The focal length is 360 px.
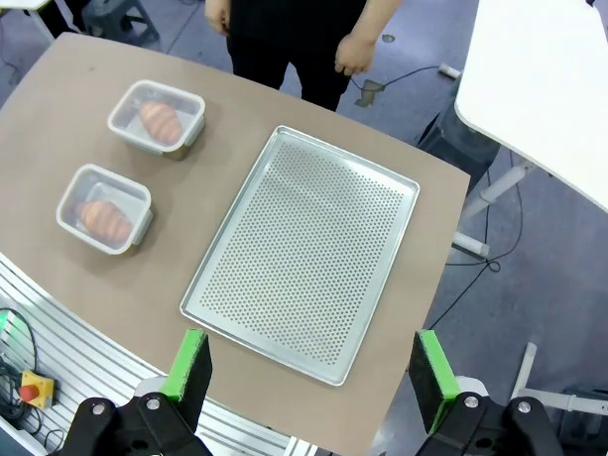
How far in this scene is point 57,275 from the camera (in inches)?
23.54

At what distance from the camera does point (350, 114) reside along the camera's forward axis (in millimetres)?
1778

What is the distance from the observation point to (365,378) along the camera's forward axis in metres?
0.573

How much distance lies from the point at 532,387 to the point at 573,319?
0.450 meters

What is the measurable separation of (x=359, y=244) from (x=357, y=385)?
24.9 centimetres

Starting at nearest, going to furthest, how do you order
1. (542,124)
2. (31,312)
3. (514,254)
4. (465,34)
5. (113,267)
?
(113,267)
(31,312)
(542,124)
(514,254)
(465,34)

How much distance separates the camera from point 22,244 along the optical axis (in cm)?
61.1

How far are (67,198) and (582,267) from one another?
2270mm

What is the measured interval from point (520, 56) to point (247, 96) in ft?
2.588

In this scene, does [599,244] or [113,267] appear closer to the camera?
[113,267]

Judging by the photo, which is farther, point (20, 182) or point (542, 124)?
point (542, 124)

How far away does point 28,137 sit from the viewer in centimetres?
68.7

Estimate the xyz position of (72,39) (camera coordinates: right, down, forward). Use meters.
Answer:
(-0.672, -0.553, 0.785)

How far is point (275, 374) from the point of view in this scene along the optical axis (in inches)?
22.45

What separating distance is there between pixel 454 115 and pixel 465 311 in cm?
87.0

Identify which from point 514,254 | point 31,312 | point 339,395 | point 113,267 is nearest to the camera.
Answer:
point 339,395

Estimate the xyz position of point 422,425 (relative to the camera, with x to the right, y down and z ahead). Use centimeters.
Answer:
(51.5, 86.3, 134.6)

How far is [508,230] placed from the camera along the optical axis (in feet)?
5.323

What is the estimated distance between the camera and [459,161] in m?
1.308

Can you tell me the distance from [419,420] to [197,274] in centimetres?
126.9

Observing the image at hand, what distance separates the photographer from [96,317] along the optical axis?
0.580m

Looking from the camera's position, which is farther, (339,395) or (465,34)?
(465,34)

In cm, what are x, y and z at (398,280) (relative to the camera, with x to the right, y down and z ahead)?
(16.9, 9.3, 62.5)
